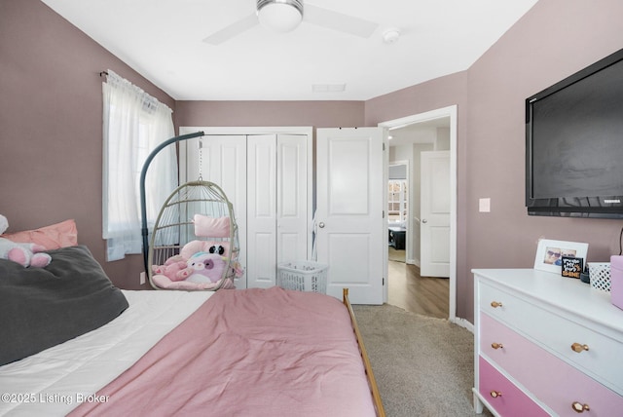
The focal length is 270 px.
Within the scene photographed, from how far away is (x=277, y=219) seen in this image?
343 centimetres

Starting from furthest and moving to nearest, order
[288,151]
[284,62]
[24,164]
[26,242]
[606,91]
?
[288,151], [284,62], [24,164], [26,242], [606,91]

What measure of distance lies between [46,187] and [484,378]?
2.99 m

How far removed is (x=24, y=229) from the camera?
1682 millimetres

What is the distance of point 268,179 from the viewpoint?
3.44 metres

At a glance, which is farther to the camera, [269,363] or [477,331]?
[477,331]

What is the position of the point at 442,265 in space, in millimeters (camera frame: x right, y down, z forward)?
(2181, 948, 4457)

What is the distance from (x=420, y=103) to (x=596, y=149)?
1.96m

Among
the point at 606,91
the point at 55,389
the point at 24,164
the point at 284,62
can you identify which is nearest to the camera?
the point at 55,389

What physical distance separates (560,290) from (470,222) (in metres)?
1.47

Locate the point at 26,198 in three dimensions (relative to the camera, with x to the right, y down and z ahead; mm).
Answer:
(-1806, -65, 1697)

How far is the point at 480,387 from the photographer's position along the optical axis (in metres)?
1.51

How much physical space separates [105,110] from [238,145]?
143 cm

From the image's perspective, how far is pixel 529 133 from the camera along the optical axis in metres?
1.62

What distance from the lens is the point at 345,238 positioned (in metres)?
3.29

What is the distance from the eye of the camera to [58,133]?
1907 millimetres

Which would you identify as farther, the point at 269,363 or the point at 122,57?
the point at 122,57

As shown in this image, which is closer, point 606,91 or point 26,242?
point 606,91

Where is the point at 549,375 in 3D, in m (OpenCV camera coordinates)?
(0.97, 0.68, 1.09)

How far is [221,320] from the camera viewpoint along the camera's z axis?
1263mm

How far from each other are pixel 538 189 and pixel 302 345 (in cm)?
161

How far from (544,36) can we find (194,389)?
264 cm

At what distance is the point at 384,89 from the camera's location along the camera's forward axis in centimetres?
313
